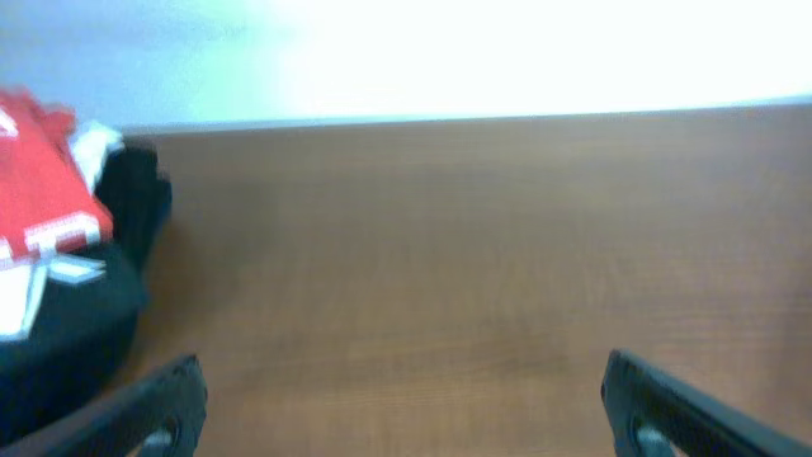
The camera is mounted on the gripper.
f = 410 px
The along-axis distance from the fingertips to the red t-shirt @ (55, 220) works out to 13 centimetres.
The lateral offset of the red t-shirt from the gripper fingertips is 20 centimetres left.
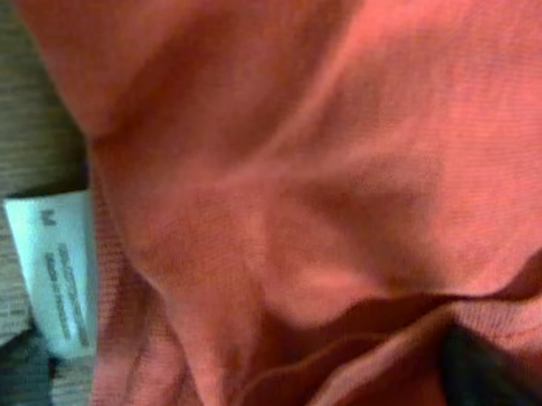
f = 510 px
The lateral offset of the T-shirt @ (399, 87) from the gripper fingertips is 2 centimetres right.
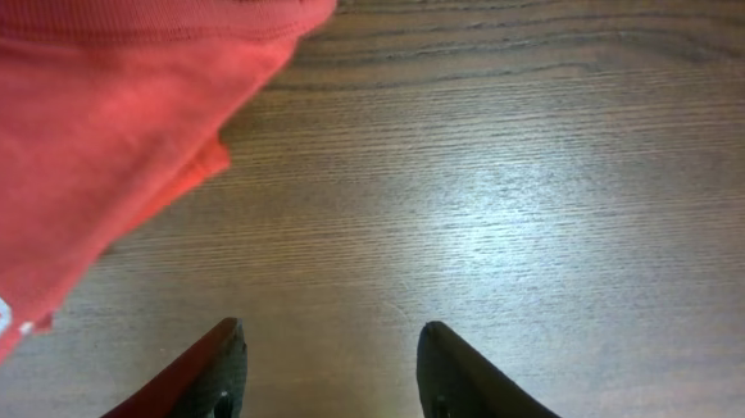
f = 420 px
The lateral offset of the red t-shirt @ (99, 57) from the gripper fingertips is 9 centimetres left.
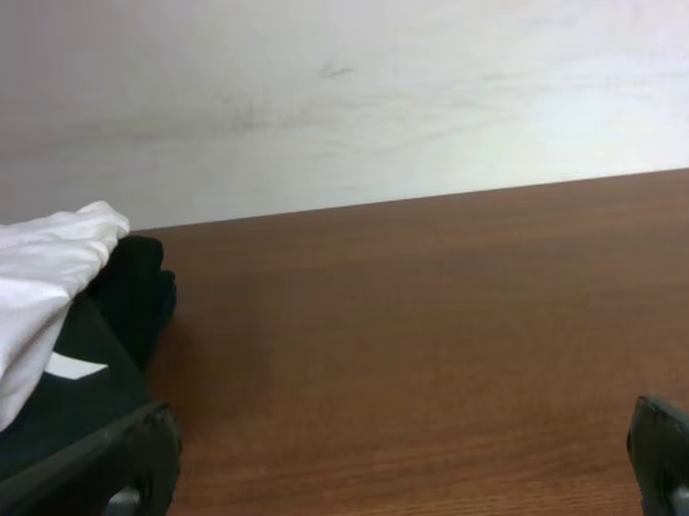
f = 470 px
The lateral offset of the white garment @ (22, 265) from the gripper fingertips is 25 centimetres left.
